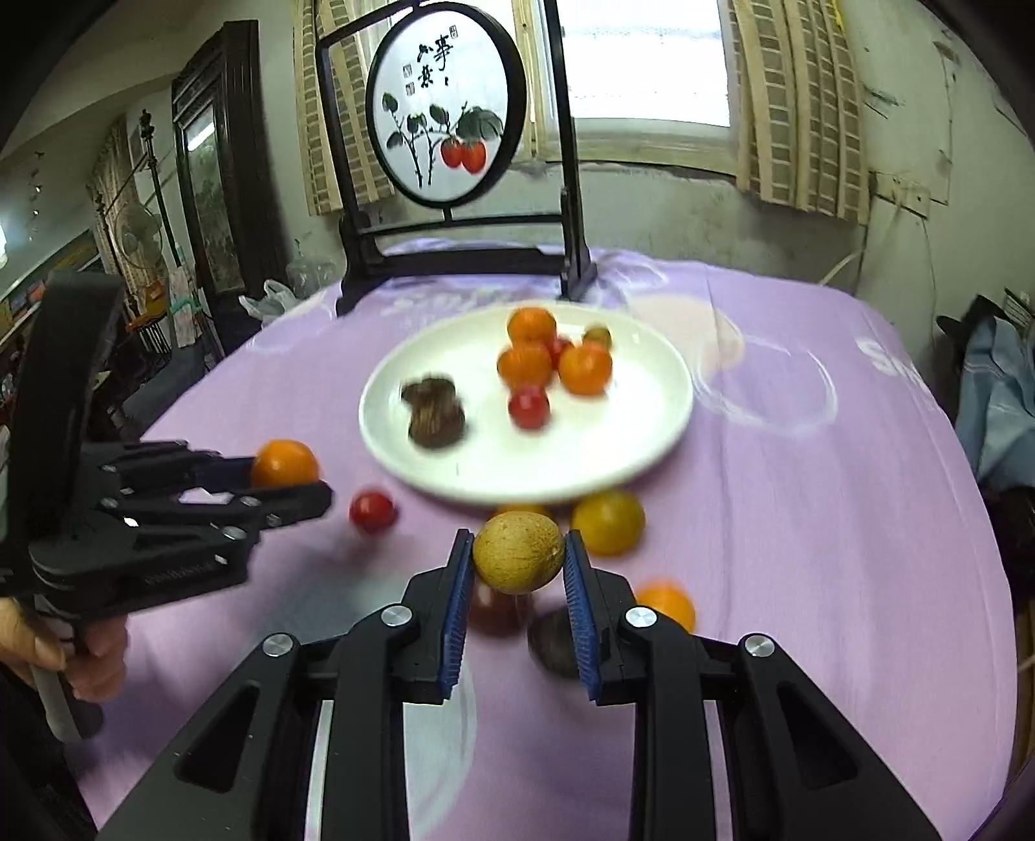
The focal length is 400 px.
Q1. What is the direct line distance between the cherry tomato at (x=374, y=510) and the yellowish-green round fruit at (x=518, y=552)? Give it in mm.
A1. About 157 mm, straight-line.

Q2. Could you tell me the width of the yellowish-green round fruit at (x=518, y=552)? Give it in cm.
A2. 2.6 cm, roughly.

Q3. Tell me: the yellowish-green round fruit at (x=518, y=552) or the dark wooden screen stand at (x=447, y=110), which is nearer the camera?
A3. The yellowish-green round fruit sits closer.

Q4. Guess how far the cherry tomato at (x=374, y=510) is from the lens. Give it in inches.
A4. It's 9.2 in away.

